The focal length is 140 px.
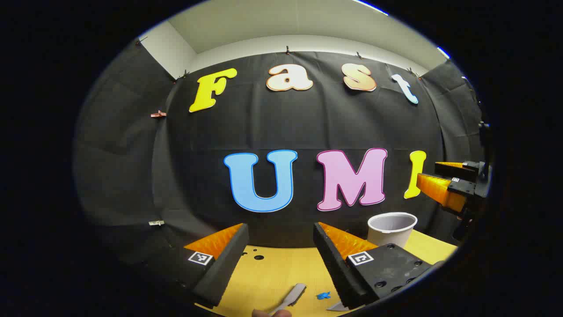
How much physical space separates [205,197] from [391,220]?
3.165 feet

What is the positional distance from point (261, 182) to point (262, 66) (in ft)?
2.361

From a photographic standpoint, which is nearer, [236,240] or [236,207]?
[236,240]

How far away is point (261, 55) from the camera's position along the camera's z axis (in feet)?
2.042

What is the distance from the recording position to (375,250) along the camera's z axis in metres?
0.062

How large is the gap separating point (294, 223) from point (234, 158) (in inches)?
17.65

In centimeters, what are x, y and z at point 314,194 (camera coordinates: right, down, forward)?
(15.2, 16.8, 60.4)

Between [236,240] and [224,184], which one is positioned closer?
[236,240]

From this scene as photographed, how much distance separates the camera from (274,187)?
1.990 ft

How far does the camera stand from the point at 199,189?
63.0cm

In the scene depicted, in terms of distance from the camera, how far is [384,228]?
0.490 metres

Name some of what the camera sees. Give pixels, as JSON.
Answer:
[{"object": "desktop", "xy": [268, 277]}, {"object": "grey handle", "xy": [291, 299]}]

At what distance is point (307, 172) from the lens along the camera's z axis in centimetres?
60.1

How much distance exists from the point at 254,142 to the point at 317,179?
0.334 metres

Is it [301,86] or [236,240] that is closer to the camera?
[236,240]

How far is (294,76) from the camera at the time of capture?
1.939 feet

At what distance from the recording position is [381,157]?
566 millimetres

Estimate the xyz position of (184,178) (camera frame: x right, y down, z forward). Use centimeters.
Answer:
(-52.3, 10.2, 63.1)
